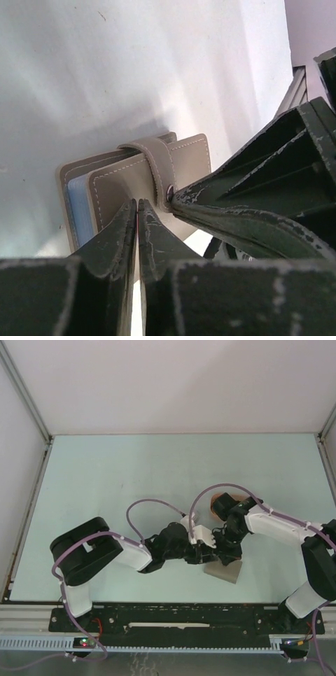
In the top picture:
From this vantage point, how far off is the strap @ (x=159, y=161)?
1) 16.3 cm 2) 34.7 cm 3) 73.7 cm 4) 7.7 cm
1)
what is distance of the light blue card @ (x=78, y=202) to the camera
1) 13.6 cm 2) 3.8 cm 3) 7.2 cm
1)
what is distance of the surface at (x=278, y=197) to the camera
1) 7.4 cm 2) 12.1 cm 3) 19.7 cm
2)
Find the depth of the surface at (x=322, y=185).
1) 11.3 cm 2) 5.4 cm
1)
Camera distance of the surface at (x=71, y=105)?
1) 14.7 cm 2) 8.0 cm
1)
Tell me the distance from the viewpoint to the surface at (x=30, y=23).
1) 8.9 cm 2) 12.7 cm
2)
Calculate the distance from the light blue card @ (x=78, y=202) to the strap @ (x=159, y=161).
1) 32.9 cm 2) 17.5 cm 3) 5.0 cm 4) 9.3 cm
3)
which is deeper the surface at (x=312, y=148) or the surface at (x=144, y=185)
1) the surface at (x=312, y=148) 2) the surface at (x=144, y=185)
2)
